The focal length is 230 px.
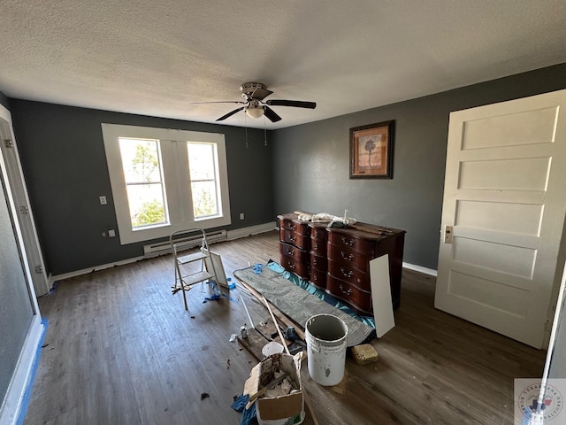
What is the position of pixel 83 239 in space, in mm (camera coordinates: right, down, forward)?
(-3072, 416, 3549)

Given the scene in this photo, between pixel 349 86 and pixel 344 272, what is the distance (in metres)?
2.11

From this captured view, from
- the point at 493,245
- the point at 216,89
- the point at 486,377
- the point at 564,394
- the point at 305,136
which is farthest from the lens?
the point at 305,136

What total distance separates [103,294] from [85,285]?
0.51 metres

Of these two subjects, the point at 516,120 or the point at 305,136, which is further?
the point at 305,136

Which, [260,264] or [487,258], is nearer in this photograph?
[487,258]

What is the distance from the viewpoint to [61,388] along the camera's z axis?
1702 millimetres

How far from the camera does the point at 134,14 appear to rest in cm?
135

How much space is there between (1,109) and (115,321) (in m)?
2.62

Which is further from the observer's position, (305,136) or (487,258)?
(305,136)

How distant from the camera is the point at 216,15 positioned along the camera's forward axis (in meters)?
1.39

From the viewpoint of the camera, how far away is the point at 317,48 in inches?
69.5

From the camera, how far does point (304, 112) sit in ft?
12.5

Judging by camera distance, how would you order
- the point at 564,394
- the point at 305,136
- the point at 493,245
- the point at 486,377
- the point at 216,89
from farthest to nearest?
1. the point at 305,136
2. the point at 216,89
3. the point at 493,245
4. the point at 486,377
5. the point at 564,394

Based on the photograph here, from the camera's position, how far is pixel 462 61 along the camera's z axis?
2.07 metres

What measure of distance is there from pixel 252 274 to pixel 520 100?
3.34m

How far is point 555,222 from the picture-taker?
5.74ft

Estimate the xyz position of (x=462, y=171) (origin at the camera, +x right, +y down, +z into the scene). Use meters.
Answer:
(1.69, -0.39, 2.17)

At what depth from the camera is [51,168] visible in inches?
127

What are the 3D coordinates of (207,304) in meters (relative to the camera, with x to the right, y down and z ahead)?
(-0.91, 1.10, 2.76)

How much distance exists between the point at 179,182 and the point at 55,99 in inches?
75.9

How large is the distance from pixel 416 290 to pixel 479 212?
1279mm

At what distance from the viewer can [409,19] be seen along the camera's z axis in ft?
4.80
